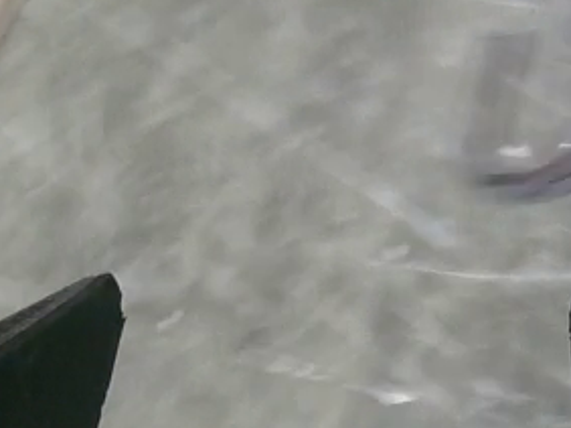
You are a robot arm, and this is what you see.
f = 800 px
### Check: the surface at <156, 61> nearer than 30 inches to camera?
yes

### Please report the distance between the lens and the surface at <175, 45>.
I'd estimate 21.7 inches.

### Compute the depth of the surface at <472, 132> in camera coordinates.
20.3 inches or so.

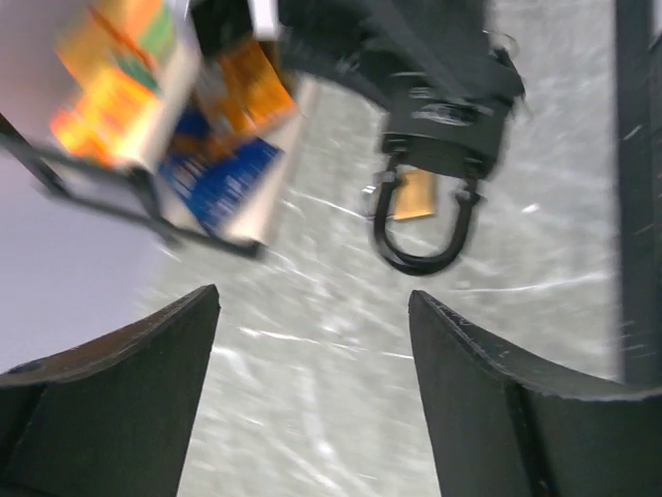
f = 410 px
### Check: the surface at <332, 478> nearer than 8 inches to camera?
no

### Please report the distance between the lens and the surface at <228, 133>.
I'd estimate 25.9 inches.

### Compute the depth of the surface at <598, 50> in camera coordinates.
17.8 inches or so.

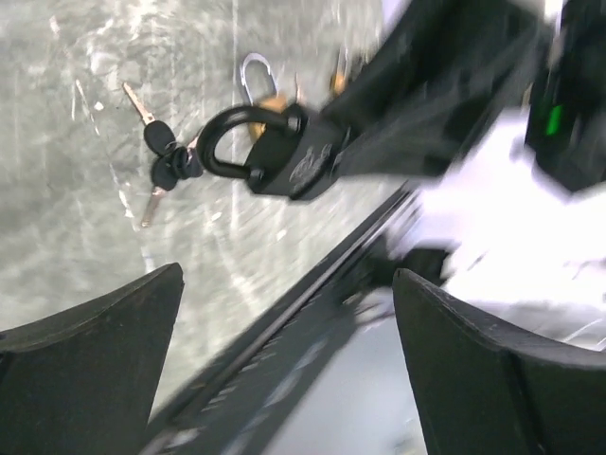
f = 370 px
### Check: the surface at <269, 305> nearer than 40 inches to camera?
yes

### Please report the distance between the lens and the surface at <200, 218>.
I'd estimate 14.1 inches.

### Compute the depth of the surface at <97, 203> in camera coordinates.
11.0 inches or so.

